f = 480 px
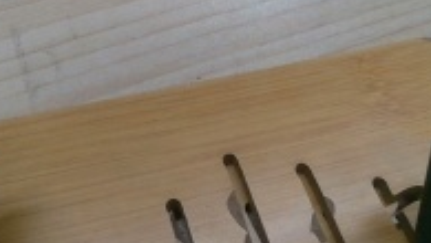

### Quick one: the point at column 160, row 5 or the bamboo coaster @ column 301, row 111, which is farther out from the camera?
The point at column 160, row 5.

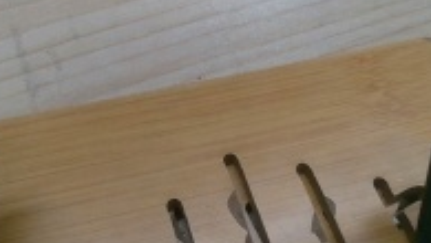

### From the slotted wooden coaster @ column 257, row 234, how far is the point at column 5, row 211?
5.4 centimetres.

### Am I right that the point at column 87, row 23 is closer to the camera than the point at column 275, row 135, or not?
No.

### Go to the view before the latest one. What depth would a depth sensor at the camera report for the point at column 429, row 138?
11.9 centimetres.

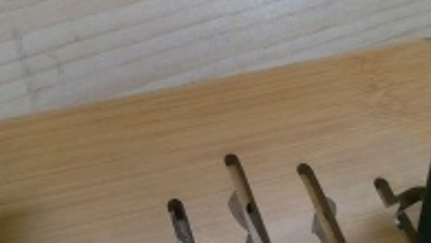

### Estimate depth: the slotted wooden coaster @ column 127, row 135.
11.1 centimetres.

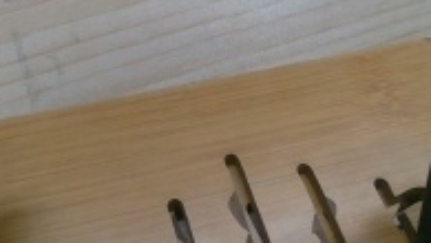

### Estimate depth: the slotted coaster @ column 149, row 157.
10.9 centimetres.

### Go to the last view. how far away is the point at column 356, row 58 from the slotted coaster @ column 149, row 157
6.1 centimetres.

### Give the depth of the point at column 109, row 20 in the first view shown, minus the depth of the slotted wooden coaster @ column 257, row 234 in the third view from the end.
3.8 centimetres.

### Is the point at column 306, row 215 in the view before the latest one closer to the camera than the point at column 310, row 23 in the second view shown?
Yes.

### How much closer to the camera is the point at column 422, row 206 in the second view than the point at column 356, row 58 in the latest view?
3.8 centimetres.

